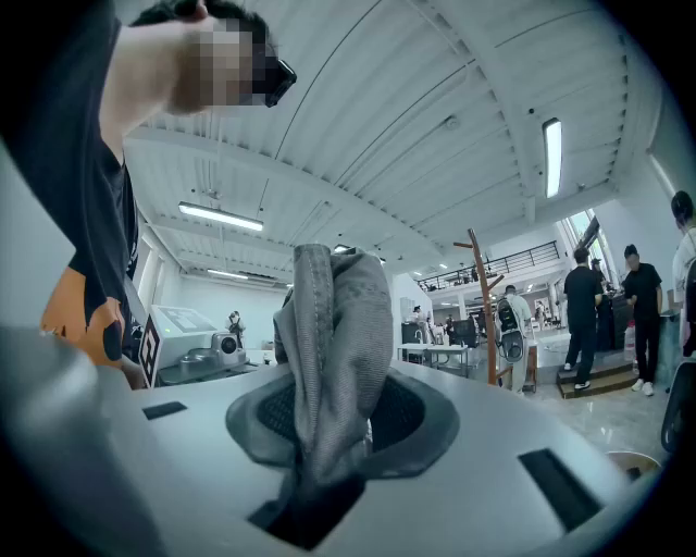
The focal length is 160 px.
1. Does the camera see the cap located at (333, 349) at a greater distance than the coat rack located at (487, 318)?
nope
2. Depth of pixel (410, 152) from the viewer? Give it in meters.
Pixel (410, 152) appears at a camera distance of 1.42 m.
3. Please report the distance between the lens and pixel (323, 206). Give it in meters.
Relative to the camera, pixel (323, 206) sits at a depth of 2.27 m.
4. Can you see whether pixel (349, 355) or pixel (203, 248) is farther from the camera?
Comparing how far pixel (349, 355) and pixel (203, 248) are from the camera, the farther is pixel (203, 248).
